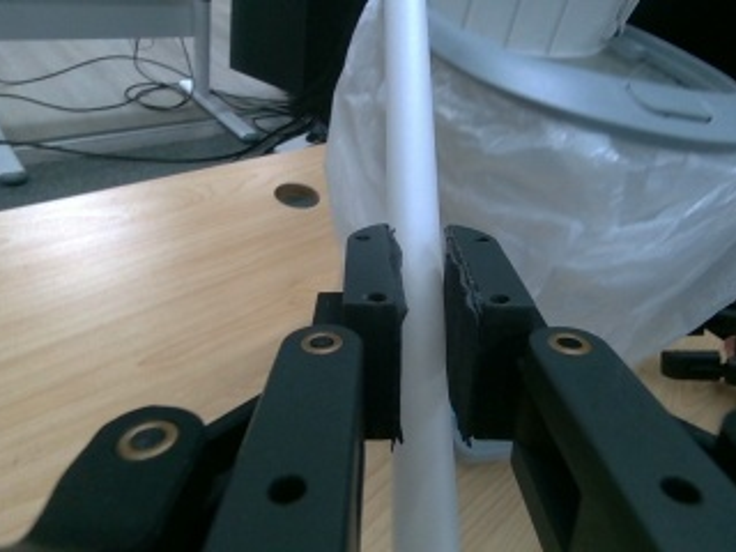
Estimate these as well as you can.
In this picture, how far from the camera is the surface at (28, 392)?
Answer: Approx. 31.7 centimeters
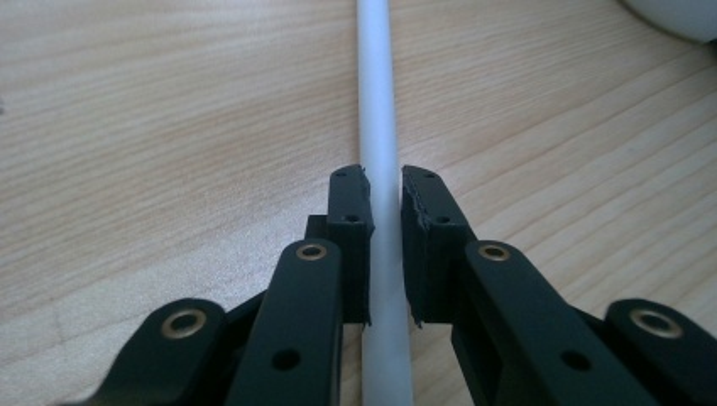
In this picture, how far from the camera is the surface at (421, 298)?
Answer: Approx. 8.4 centimeters
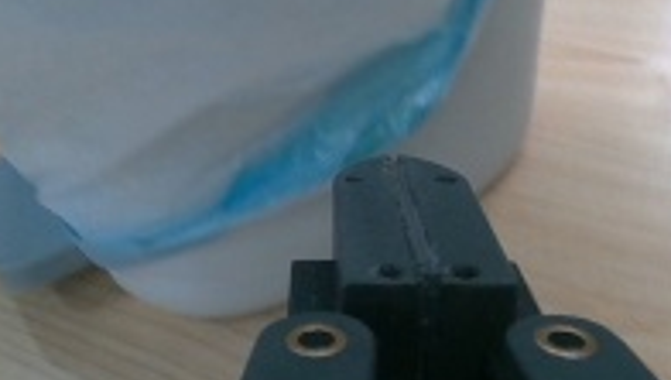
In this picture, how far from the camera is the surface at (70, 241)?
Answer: Approx. 23.8 centimeters
